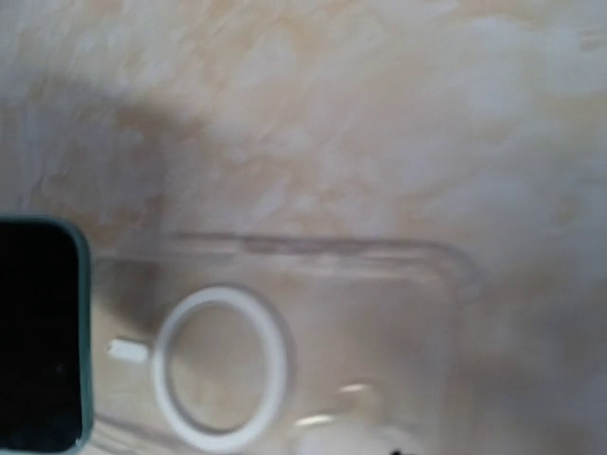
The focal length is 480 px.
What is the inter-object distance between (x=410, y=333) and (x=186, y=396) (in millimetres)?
83

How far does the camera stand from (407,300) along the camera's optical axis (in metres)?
0.14

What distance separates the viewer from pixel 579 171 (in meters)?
0.12

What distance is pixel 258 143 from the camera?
6.71 inches

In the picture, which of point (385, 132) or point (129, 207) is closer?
point (385, 132)

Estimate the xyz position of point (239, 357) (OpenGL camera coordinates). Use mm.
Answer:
(-20, -43, -158)

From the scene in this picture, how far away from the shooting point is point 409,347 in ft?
0.44

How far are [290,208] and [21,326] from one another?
3.55 inches

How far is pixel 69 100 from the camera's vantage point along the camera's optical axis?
0.23m

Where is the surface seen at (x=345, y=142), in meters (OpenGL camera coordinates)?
(0.015, 0.028, -0.155)

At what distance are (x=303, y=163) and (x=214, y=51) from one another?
0.07 metres

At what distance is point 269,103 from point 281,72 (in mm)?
13

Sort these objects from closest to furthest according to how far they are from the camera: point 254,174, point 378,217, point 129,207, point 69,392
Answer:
1. point 69,392
2. point 378,217
3. point 254,174
4. point 129,207

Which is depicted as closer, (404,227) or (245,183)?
(404,227)

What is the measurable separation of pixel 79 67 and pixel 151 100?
6.5cm

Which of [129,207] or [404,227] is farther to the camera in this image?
[129,207]

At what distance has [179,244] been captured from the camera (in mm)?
178

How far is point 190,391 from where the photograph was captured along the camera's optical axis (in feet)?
0.54

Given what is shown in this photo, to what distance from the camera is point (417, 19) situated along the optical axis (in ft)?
0.50

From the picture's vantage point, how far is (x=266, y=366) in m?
0.15

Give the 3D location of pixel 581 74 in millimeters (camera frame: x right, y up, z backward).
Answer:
(82, 45, -125)

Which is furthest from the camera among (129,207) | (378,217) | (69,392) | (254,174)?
(129,207)

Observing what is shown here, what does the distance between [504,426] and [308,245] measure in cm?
7.9
